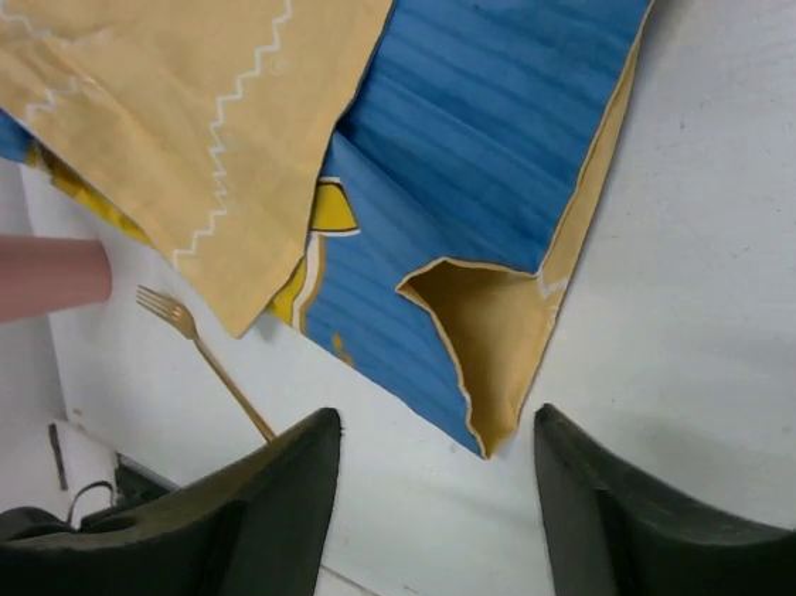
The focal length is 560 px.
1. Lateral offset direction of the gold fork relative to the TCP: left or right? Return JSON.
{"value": "left"}
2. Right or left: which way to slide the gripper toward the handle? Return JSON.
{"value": "left"}
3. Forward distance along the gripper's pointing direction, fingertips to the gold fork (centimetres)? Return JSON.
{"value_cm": 24.0}
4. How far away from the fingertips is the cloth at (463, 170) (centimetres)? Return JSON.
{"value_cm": 13.5}
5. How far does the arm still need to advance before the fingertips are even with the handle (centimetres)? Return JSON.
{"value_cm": 14.0}
